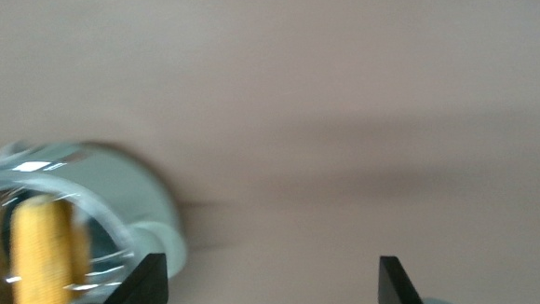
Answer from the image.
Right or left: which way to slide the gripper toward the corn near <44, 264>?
left
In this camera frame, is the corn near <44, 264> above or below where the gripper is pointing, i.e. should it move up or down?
down
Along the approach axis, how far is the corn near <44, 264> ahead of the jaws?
roughly 19.7 cm
